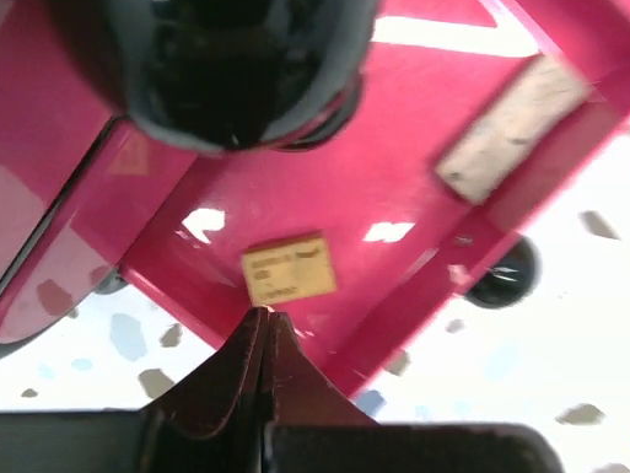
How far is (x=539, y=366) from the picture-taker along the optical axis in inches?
7.95

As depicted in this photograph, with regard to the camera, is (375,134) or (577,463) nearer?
(375,134)

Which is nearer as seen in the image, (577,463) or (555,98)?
(555,98)

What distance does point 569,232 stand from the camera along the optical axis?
0.630 feet

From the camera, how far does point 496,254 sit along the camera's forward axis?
0.15m

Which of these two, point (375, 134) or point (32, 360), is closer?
point (375, 134)

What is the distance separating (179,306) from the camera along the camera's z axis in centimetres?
16.7

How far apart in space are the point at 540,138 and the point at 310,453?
0.18 m

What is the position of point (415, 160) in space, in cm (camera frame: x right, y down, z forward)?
(3.9, -2.9, 18.7)

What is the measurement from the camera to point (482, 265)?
0.15 m

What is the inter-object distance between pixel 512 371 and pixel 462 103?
0.368 feet

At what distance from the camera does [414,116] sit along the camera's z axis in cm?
18.4

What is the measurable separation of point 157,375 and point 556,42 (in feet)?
0.70

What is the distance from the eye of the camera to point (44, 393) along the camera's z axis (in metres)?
0.23

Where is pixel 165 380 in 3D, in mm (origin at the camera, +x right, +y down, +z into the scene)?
(-70, 67, 218)

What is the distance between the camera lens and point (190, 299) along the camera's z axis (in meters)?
0.17

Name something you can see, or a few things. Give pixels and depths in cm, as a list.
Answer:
- small yellow tag (287, 272): 18.0 cm
- pale cork-coloured strip (511, 129): 18.6 cm
- pink drawer (386, 189): 19.0 cm
